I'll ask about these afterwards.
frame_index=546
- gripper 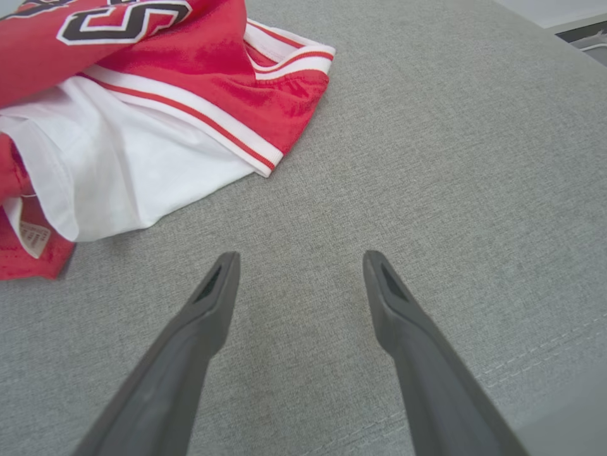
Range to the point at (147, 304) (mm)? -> approximately 155 millimeters
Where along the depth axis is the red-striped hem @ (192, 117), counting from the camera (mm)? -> approximately 166 millimeters
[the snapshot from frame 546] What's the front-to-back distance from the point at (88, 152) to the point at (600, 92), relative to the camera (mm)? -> approximately 54 millimeters
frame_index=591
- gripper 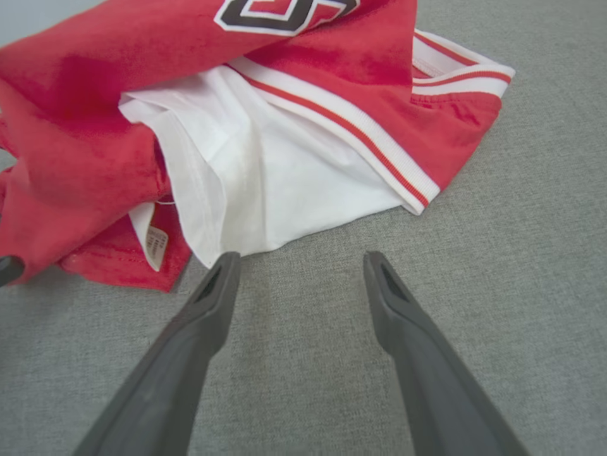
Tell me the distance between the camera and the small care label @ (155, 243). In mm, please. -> approximately 133 millimeters
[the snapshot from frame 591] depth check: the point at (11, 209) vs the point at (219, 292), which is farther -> the point at (11, 209)
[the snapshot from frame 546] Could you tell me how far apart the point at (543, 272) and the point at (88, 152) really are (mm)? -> approximately 231 millimeters
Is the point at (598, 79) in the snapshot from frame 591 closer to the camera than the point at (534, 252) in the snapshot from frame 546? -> no
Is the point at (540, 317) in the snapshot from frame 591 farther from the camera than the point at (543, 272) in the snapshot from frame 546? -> no
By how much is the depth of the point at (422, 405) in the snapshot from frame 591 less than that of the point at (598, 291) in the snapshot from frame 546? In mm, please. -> 84 millimeters
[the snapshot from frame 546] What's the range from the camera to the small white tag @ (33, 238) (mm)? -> approximately 149 millimeters
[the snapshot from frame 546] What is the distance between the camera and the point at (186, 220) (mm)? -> approximately 173 millimeters
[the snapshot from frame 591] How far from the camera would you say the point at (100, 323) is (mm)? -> approximately 145 millimeters
